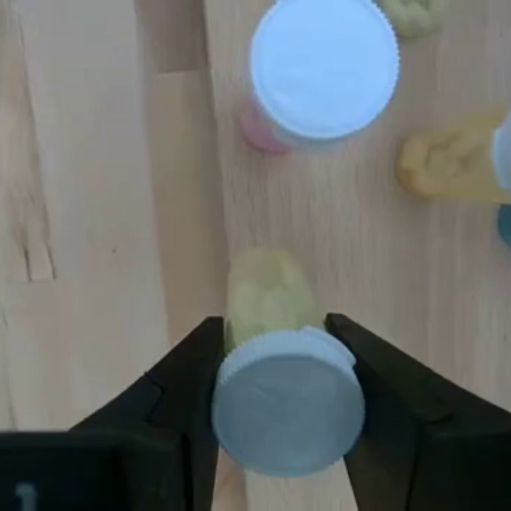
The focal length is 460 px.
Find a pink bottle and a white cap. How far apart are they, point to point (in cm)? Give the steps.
Pink bottle: pixel (324, 71), depth ≈ 7.9 cm
White cap: pixel (288, 406), depth ≈ 7.8 cm
Difference in the image plane ≈ 5.8 cm
Depth difference = 7.9 - 7.8 = 0.1 cm
Straight-line distance = sqrt(difference in the image plane^2 + depth difference^2) = sqrt(5.8^2 + 0.1^2) = 5.8 cm
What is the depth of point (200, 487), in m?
0.08
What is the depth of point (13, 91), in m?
0.18
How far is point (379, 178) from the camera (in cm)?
14.3
